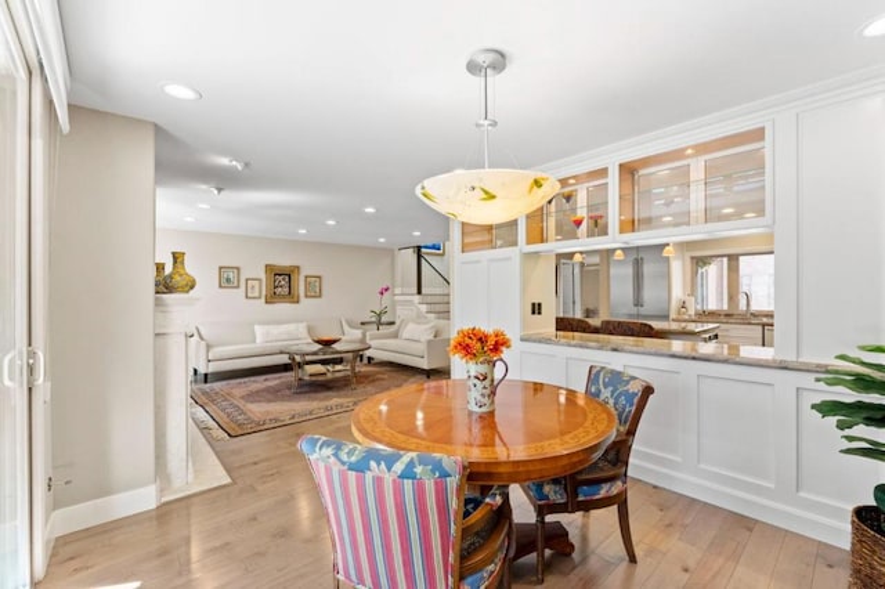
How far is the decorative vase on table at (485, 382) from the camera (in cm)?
182.5
